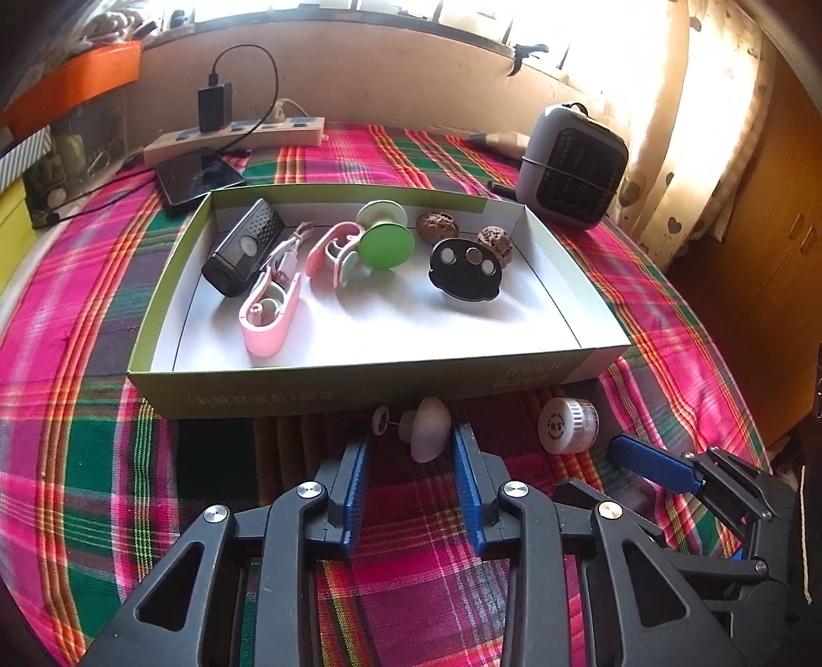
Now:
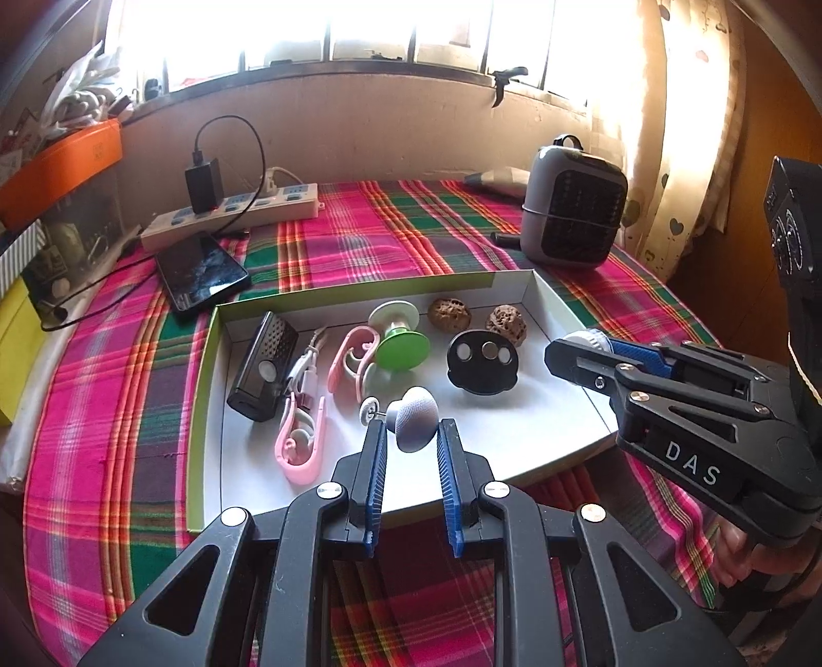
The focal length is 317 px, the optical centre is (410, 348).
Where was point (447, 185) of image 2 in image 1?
[451, 140]
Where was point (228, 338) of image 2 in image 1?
[215, 225]
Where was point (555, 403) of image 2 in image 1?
[532, 320]
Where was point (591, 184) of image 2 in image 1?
[591, 146]
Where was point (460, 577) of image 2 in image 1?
[420, 480]
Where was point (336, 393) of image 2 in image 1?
[313, 278]
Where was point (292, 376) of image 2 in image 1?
[271, 254]
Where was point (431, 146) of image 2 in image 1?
[442, 103]
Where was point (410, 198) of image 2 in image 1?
[413, 143]
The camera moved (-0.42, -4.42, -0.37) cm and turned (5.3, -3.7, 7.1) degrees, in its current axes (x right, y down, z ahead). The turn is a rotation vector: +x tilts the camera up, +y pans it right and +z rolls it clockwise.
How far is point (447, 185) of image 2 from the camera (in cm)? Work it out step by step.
Same point in image 1: (451, 140)
Lens distortion: too large to triangulate
Depth ≈ 49.2 cm
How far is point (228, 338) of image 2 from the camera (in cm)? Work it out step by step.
Same point in image 1: (215, 225)
Lens distortion: too large to triangulate
Depth ≈ 19.4 cm
